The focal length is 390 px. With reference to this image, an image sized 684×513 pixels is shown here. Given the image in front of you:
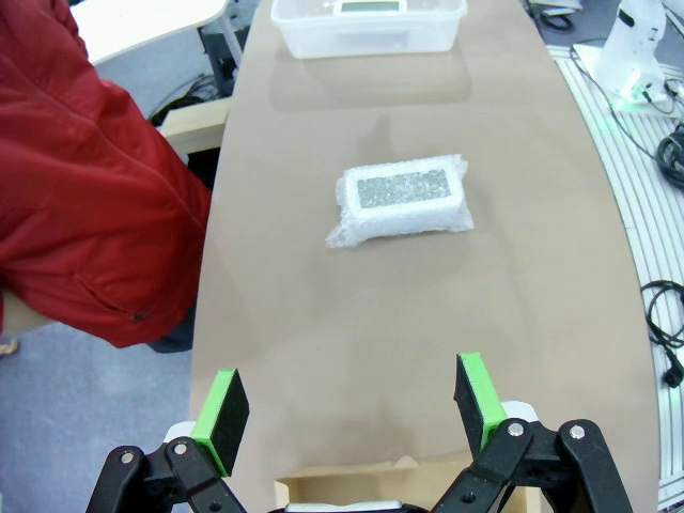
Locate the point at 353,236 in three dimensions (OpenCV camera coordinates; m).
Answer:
(0.009, -0.031, 0.459)

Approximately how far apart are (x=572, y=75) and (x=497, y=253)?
2.075 feet

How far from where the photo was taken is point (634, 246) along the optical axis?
1.903ft

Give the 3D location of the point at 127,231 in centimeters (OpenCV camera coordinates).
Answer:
(-31.7, -4.6, 50.2)

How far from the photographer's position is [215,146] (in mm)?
1582

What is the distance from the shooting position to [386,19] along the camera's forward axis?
0.532 meters

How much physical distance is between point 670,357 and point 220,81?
196.3cm

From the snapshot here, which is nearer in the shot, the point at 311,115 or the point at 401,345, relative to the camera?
the point at 401,345

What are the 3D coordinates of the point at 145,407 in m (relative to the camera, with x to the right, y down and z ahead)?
(-0.821, 0.595, 1.373)

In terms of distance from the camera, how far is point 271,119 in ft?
1.933

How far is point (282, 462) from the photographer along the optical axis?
400 millimetres

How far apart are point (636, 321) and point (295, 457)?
46.6 cm

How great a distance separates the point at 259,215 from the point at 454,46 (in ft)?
1.545

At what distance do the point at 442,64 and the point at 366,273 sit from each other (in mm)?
405

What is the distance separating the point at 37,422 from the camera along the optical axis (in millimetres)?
1364

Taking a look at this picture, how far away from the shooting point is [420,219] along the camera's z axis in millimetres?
451

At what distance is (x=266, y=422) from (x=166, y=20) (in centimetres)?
95.8

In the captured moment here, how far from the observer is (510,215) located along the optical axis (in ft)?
1.587

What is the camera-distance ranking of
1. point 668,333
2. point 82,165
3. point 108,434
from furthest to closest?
point 108,434 > point 668,333 > point 82,165

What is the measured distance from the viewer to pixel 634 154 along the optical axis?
25.71 inches

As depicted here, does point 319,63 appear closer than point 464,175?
No

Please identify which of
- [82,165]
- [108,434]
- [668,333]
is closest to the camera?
[82,165]

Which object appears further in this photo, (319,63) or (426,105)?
(319,63)
